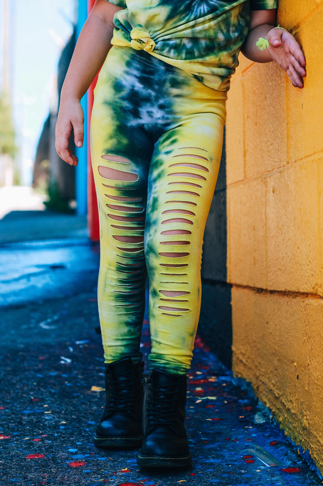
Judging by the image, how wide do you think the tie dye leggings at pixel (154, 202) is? 0.7 feet.
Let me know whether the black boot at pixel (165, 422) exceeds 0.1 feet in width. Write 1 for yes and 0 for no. 1
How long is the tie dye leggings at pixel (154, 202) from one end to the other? 1.9 feet.
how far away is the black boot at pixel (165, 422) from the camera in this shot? 4.3 feet.
